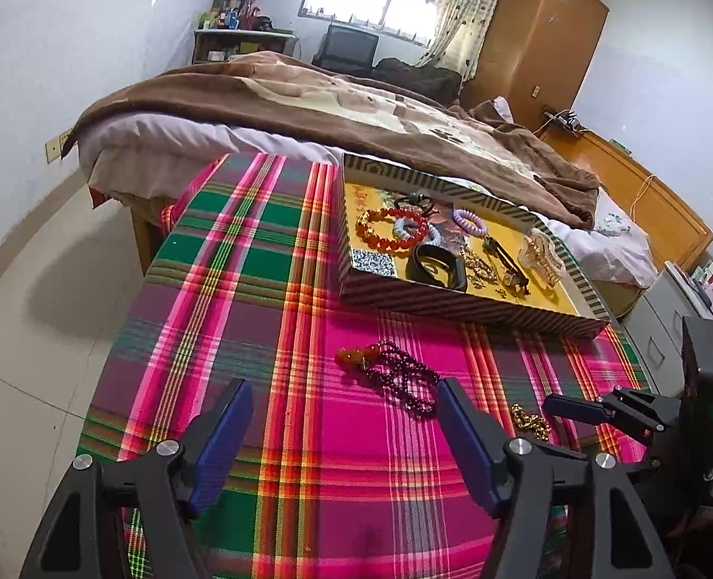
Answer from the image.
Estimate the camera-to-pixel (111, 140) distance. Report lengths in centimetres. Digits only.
43.8
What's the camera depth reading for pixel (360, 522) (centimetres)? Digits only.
13.0
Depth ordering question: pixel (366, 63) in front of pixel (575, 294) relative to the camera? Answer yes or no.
no
